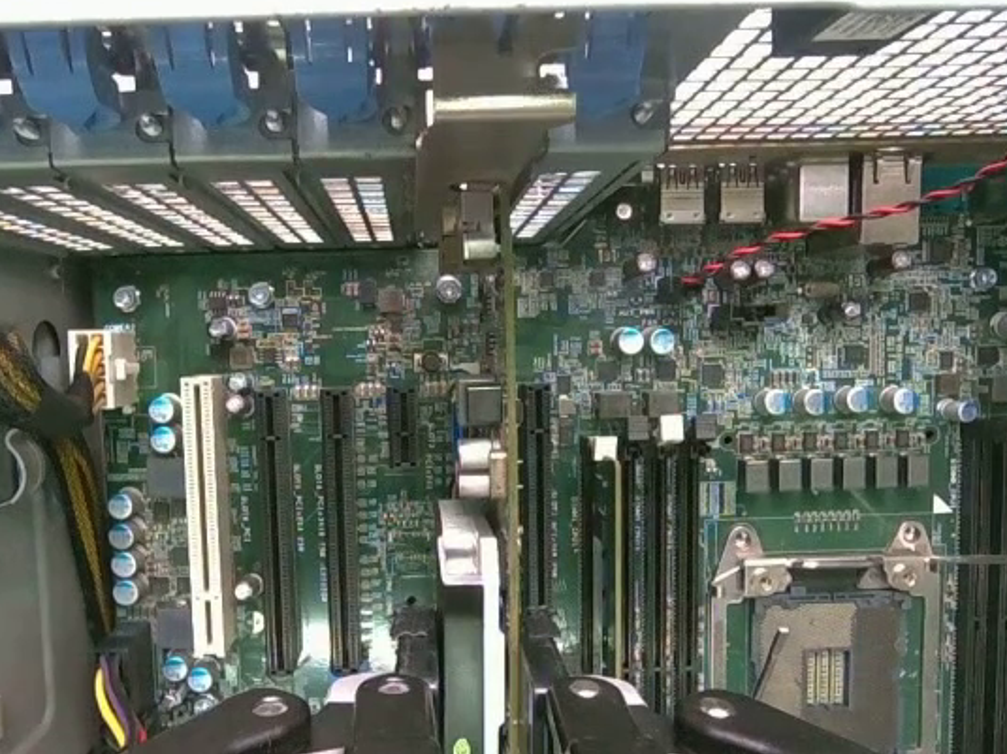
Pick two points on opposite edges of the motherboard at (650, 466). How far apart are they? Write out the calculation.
True size ≈ 28.0 cm
Endpoints: (104, 437), (980, 484)
Size in pixels = sqrt((980 - 104)^2 + (484 - 437)^2) = 877 px
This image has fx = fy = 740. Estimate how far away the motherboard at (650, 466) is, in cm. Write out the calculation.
Depth = focal length * true size / size in pixels = 740 * 28.0 / 877 = 23.6 cm
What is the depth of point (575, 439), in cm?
23.4
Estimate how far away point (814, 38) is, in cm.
9.9
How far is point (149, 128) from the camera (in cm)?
12.0
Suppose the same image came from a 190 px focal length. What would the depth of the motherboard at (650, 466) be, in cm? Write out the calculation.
Depth = focal length * true size / size in pixels = 190 * 28.0 / 877 = 6.1 cm
